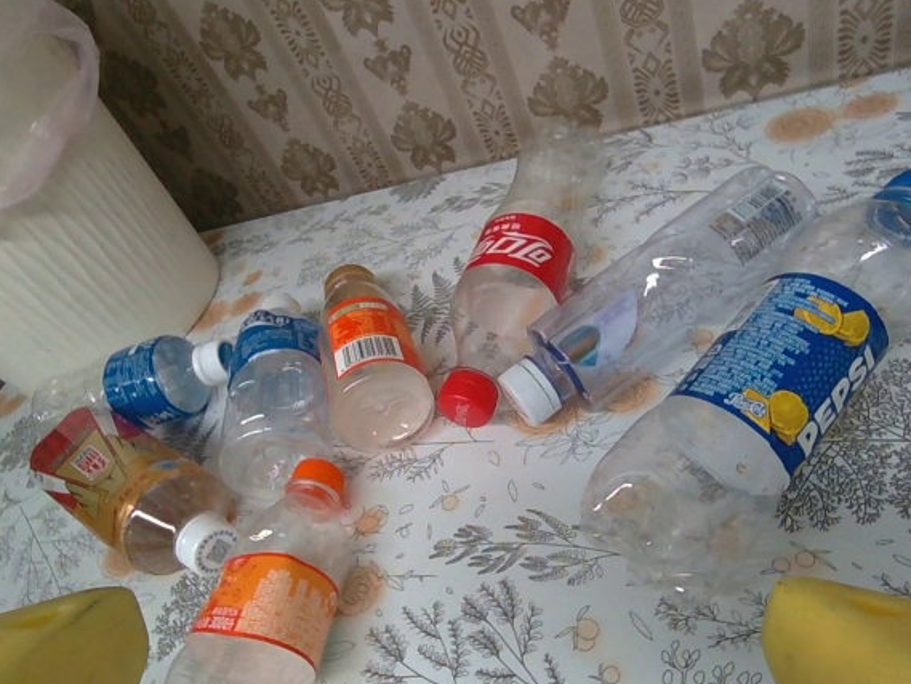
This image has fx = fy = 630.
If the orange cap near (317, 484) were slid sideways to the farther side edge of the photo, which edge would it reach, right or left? Right.
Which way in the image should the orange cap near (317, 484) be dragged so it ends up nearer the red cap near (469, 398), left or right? Right.
